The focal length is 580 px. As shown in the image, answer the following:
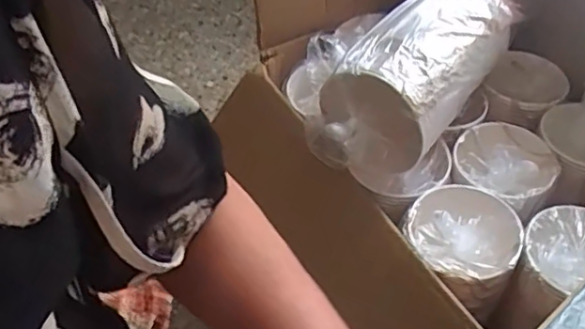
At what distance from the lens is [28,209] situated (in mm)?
231

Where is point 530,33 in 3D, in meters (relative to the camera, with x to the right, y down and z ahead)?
(0.440, -0.243, 1.052)

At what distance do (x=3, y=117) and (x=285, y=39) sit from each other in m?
0.839

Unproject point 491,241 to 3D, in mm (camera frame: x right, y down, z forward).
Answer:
(287, 109, 804)

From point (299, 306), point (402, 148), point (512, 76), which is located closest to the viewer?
point (299, 306)

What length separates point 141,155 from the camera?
0.321 metres

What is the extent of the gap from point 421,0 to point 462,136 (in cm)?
22.4

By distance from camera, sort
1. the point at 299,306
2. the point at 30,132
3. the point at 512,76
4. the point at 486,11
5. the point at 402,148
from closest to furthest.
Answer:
1. the point at 30,132
2. the point at 299,306
3. the point at 402,148
4. the point at 486,11
5. the point at 512,76

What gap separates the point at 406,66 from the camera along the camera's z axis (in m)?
0.766

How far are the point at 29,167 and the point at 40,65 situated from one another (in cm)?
3.8

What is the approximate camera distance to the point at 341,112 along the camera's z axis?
2.631ft

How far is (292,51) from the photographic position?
1.052m

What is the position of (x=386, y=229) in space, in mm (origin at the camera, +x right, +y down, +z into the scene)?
(133, 91, 803)

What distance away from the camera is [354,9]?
1091 mm

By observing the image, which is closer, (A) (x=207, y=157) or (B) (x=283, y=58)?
(A) (x=207, y=157)

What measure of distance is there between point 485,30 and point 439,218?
303 millimetres

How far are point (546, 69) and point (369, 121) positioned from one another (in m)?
0.451

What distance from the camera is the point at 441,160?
896 mm

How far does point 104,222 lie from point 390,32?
2.091 feet

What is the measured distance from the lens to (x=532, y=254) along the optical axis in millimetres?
761

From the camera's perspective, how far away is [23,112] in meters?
0.224

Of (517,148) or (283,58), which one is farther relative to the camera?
(283,58)
